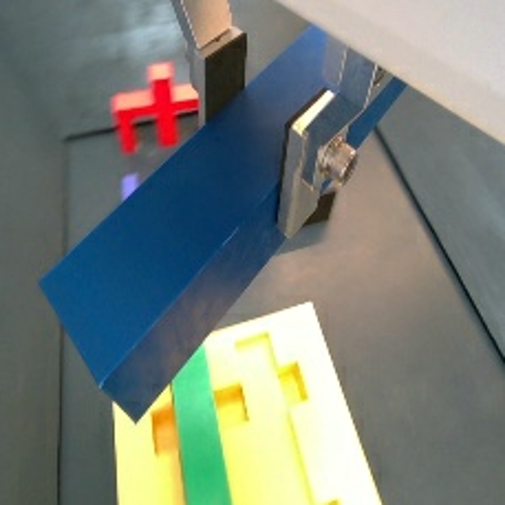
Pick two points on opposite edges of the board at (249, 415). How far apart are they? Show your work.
Actual size ≈ 23.3 cm
Edges: (118, 419), (349, 413)
Size in the image = sqrt((349 - 118)^2 + (419 - 413)^2) = 231 px
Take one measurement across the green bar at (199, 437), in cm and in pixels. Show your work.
Actual size ≈ 3.5 cm
Edges: (180, 441), (219, 435)
Size in the image = sqrt((219 - 180)^2 + (441 - 435)^2) = 39 px
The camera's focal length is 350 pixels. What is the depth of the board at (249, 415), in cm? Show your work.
Depth = focal length * actual size / size in the image = 350 * 23.3 / 231 = 35.3 cm
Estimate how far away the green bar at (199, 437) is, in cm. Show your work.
Depth = focal length * actual size / size in the image = 350 * 3.5 / 39 = 31.4 cm
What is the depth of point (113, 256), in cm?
12.8
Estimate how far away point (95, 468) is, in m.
0.370
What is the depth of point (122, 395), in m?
0.122
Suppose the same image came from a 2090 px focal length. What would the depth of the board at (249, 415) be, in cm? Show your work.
Depth = focal length * actual size / size in the image = 2090 * 23.3 / 231 = 210.8 cm
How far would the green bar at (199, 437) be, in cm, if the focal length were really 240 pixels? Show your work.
Depth = focal length * actual size / size in the image = 240 * 3.5 / 39 = 21.5 cm
